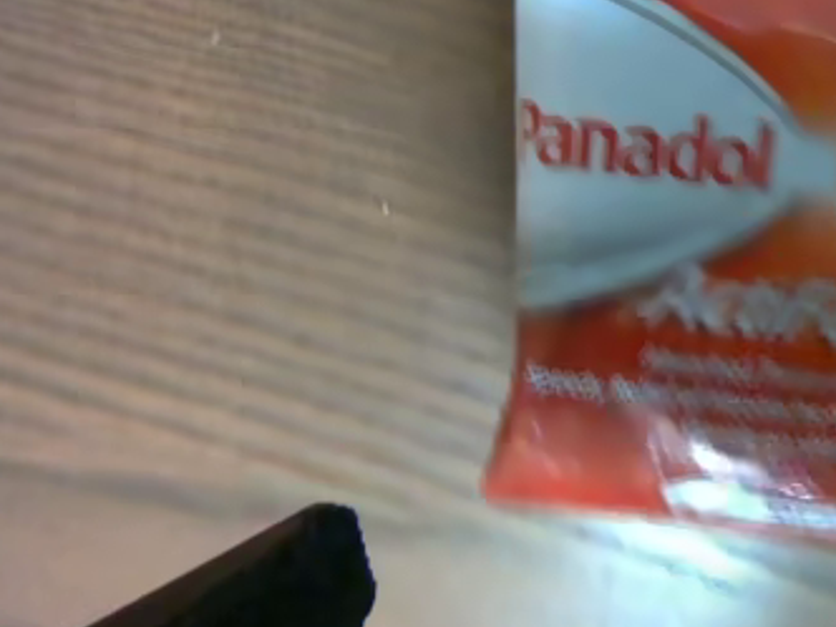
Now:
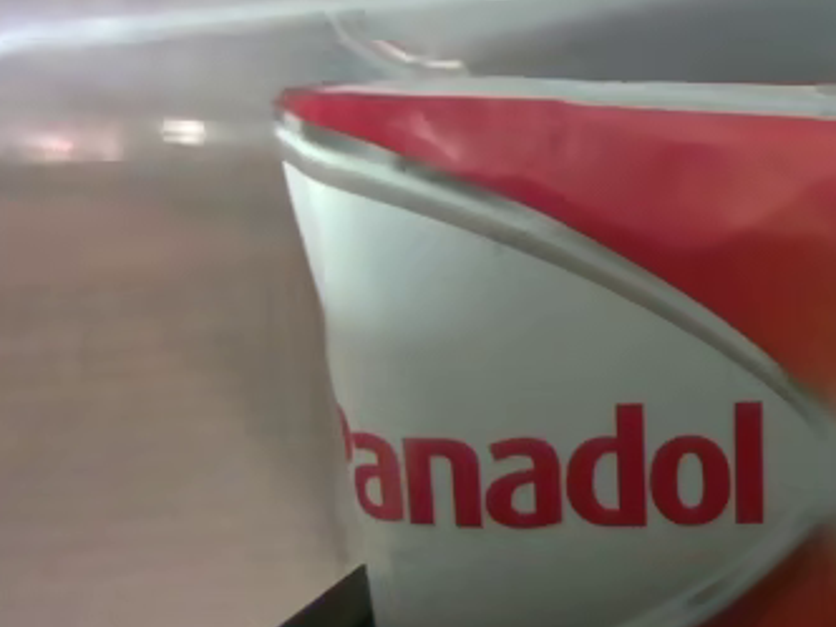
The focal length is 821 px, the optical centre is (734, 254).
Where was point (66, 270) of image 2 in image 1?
out of view
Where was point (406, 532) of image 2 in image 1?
moved
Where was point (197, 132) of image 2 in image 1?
out of view
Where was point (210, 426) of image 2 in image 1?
out of view
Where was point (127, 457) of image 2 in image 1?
out of view
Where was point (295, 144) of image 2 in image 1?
moved
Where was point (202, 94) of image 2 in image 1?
out of view
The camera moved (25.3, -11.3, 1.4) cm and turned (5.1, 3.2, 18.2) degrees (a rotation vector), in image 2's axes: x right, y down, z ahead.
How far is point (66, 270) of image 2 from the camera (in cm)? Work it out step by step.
Same point in image 1: out of view, so can't triangulate
Estimated depth: about 12.8 cm
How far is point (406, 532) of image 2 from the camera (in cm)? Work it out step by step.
Same point in image 1: it moved, so can't triangulate
Estimated depth: about 6.1 cm
